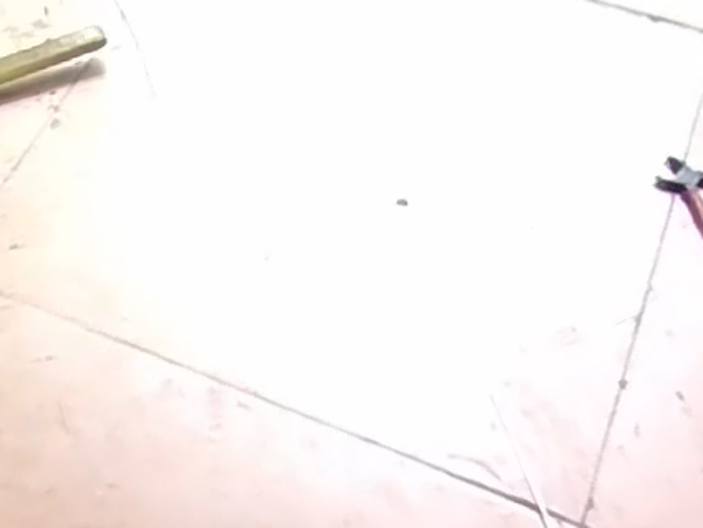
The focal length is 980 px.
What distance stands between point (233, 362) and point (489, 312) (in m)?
0.23

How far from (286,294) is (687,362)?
35.2 cm

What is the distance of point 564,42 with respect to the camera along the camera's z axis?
108.5cm

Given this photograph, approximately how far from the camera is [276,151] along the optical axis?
0.96 metres

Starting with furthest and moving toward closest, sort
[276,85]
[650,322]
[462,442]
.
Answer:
[276,85] > [650,322] > [462,442]

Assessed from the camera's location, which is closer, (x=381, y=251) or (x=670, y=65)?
(x=381, y=251)

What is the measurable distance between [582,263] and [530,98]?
18.2 cm

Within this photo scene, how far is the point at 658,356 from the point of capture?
88.1cm

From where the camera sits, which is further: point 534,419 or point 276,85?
point 276,85

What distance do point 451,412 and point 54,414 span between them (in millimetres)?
337

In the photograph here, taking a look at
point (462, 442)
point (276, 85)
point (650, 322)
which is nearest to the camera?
point (462, 442)

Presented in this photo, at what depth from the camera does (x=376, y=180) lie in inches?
37.96

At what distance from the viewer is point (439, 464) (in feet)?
2.63

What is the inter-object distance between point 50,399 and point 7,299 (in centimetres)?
10.7

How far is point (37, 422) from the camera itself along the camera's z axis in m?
0.80

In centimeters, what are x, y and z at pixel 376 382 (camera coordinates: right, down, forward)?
(2.1, 10.2, 84.2)

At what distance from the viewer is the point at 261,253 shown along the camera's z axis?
90.6cm

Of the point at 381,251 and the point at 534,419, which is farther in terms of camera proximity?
the point at 381,251

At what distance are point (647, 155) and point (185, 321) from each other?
19.08 inches

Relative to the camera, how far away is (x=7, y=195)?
0.92 meters

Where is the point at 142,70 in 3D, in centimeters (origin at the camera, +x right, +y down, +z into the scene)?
(-21.4, -19.8, 99.8)

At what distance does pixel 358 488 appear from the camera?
0.78 meters

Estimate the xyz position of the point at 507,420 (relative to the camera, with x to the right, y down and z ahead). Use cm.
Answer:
(13.0, 13.1, 82.7)
